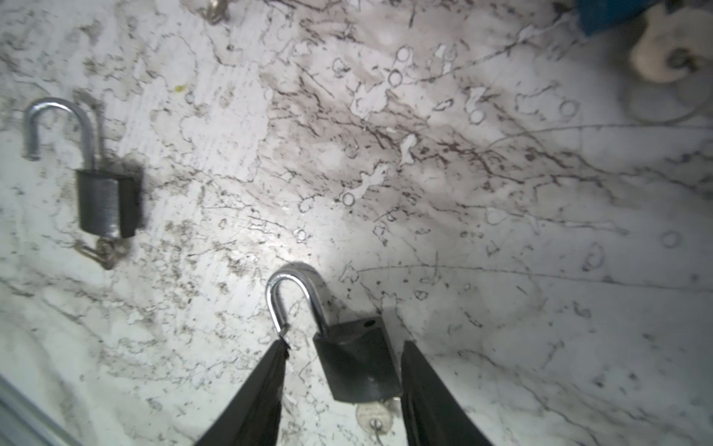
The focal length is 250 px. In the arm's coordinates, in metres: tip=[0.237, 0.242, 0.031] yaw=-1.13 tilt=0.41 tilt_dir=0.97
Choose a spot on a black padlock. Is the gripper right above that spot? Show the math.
Black padlock: pixel (357, 359)
Going straight down, the gripper lands at: (346, 345)
Gap right in the picture ≈ 0.004 m
Gap up in the picture ≈ -0.005 m
Picture right, in the arm's axes = (cos(yaw), sin(yaw)) = (cos(-1.13), sin(-1.13)) = (0.427, -0.904)
Picture up, in the arm's axes = (-sin(yaw), cos(yaw)) = (0.904, 0.427)
Move = gap right × picture right + gap up × picture up = 0.004 × (0.427, -0.904) + (-0.005) × (0.904, 0.427) = (-0.003, -0.006) m
New position = tip + move = (0.237, 0.242) + (-0.003, -0.006) = (0.234, 0.236) m
Distance to move = √((-0.003)² + (-0.006)²) = 0.007 m
Lined up (within 0.02 m)? 0.007 < 0.02, so yes
